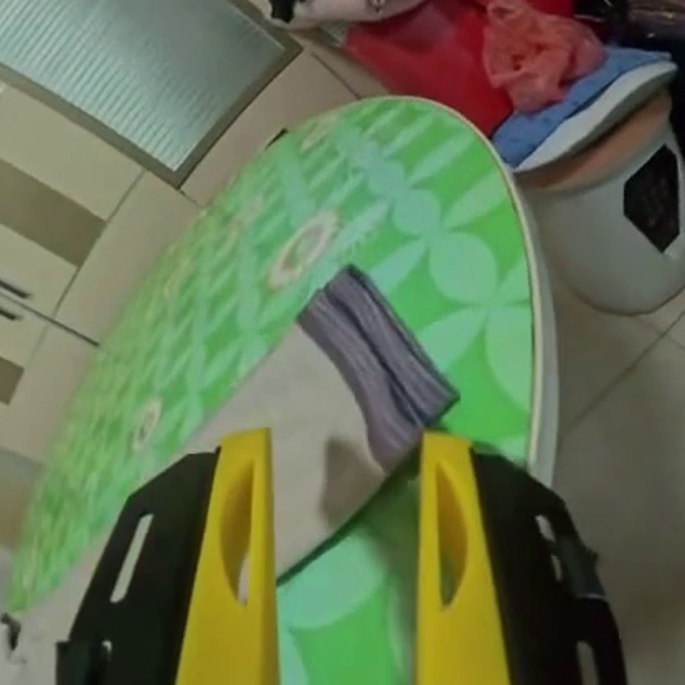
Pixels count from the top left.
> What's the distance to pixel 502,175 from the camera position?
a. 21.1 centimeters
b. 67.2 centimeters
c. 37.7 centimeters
a
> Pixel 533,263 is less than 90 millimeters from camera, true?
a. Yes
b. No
b
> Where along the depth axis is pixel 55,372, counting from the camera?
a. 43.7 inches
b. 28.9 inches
a
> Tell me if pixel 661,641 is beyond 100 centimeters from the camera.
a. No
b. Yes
a
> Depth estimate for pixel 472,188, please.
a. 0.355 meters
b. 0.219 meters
b
